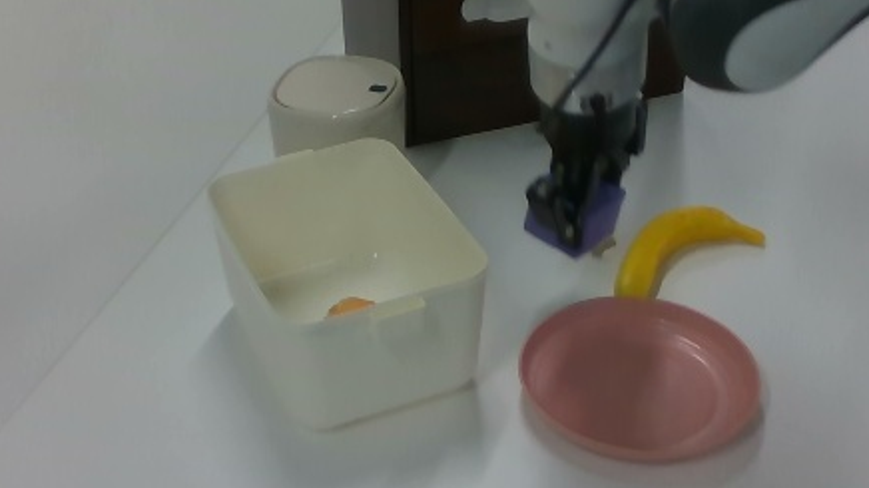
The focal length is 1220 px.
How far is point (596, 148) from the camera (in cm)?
94.9
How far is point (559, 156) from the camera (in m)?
0.971
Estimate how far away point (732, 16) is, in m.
0.766
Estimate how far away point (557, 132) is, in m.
0.953
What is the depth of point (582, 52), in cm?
87.0
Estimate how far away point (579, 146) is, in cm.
95.1
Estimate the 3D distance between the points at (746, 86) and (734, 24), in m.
0.049
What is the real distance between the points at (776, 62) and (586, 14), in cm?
13.2
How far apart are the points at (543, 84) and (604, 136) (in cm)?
6.8
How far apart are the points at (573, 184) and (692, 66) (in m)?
0.201
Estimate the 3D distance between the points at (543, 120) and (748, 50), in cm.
21.9
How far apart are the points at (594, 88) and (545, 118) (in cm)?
7.2
